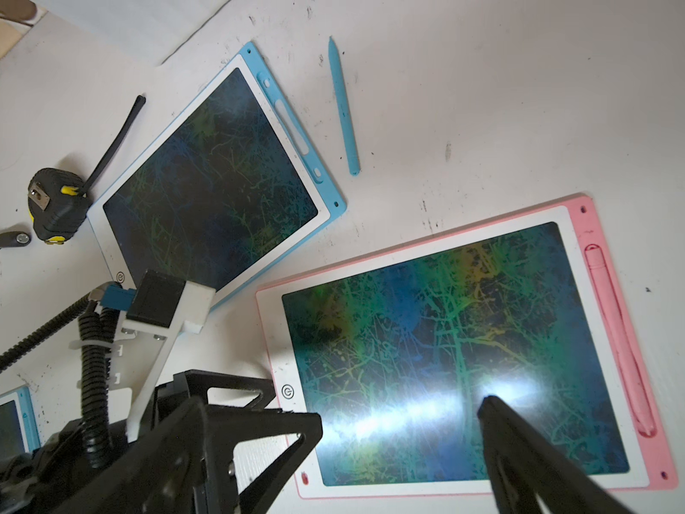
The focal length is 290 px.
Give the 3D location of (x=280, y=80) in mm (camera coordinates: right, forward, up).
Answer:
(-59, 269, 156)

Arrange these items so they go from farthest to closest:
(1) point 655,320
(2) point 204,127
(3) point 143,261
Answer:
(3) point 143,261
(2) point 204,127
(1) point 655,320

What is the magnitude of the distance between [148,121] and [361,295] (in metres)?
0.30

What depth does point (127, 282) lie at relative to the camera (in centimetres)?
32.4

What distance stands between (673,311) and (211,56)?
1.404 feet

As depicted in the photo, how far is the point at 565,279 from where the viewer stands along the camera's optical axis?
20.9cm

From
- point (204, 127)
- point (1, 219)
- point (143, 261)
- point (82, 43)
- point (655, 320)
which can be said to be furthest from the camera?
point (1, 219)

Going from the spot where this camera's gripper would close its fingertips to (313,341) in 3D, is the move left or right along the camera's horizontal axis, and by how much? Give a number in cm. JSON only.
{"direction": "left", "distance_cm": 2.4}

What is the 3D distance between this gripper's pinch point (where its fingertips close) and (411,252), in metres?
0.16

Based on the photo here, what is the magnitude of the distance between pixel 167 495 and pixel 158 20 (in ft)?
1.17

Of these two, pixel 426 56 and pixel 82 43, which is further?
pixel 82 43

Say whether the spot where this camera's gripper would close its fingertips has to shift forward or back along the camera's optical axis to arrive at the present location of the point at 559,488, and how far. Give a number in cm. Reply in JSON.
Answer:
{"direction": "back", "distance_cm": 2.8}

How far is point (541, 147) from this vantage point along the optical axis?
213mm

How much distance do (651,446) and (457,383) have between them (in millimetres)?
121

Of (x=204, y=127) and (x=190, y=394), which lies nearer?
(x=190, y=394)

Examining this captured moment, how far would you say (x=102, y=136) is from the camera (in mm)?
334

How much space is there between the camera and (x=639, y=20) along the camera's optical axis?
0.20 m

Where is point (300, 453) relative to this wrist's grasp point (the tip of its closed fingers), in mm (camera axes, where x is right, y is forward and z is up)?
(-25, 89, -67)

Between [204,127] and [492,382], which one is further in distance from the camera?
[204,127]

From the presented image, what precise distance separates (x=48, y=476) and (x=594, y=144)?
15.30 inches

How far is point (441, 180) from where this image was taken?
232 millimetres

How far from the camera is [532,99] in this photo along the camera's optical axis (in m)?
0.21

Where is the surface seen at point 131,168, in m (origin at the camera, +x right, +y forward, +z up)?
(-0.242, 0.321, 0.094)

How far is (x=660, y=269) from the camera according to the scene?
7.67 inches

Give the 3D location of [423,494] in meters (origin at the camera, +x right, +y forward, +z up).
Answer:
(0.066, 0.238, -0.180)

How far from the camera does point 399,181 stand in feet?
0.79

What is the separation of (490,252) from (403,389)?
0.12 metres
